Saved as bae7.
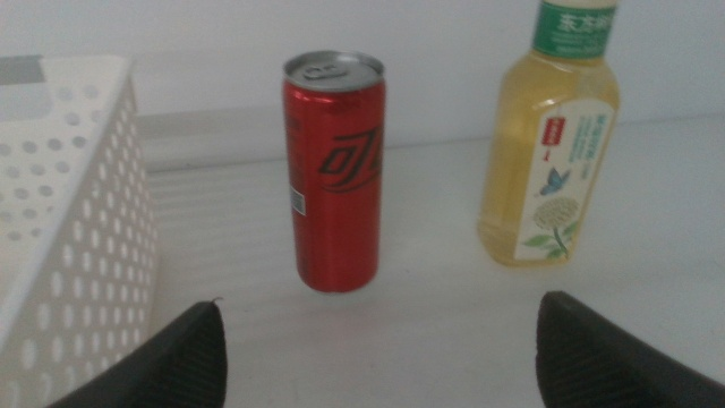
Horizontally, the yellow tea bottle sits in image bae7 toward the right.
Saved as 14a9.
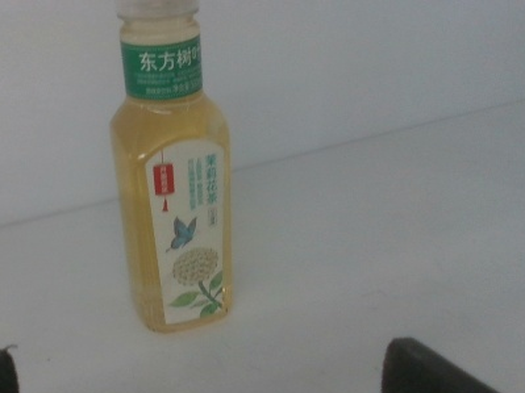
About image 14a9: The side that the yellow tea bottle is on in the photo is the left.
